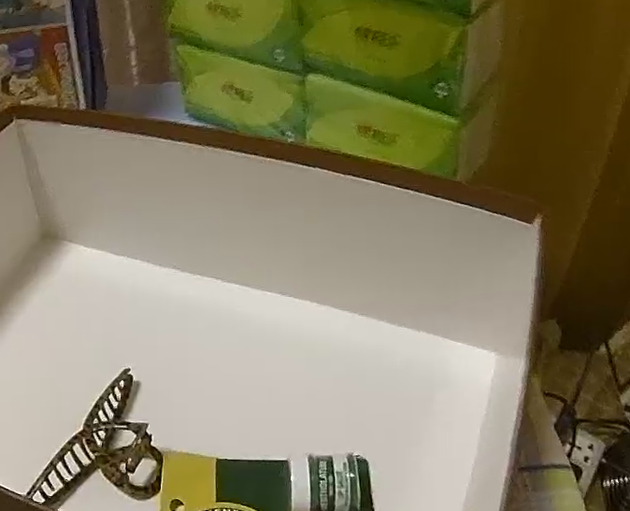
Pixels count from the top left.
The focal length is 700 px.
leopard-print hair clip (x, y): [97, 448]
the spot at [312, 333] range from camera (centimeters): 44.0
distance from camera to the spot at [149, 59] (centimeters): 146.6
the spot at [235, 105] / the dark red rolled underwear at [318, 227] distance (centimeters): not visible
